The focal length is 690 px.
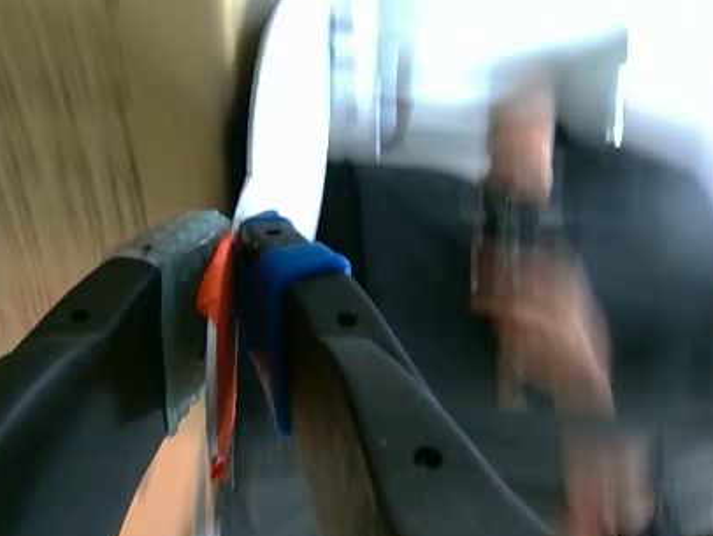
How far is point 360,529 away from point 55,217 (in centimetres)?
10.6

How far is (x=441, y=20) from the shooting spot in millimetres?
2533

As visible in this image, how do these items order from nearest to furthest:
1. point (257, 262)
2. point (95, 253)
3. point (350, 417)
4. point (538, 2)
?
point (350, 417)
point (257, 262)
point (95, 253)
point (538, 2)

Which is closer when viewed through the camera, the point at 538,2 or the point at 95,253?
the point at 95,253

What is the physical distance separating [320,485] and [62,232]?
0.092 m

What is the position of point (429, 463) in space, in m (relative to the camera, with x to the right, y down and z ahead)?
(0.007, 0.018, 0.066)

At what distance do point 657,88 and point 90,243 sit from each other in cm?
265.5

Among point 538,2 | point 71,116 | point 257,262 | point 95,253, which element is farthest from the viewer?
point 538,2

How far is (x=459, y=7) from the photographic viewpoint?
8.246 ft

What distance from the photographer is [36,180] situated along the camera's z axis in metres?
0.137

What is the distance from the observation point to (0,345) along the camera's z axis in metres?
0.172

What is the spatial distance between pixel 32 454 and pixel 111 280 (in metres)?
0.032

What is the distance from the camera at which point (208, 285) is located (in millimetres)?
106

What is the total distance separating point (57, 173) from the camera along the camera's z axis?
0.135m

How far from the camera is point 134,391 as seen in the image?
0.091 metres

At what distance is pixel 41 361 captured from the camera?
73 mm

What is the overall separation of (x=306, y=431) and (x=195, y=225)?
0.135ft

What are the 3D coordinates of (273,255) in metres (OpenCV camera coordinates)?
(-0.012, -0.002, 0.099)

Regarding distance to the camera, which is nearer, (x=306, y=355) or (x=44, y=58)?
(x=306, y=355)

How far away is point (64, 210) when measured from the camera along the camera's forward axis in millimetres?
142

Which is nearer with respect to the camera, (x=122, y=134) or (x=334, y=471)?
(x=334, y=471)

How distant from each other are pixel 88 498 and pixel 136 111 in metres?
0.071

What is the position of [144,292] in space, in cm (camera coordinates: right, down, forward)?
(-2.9, 0.3, 9.2)
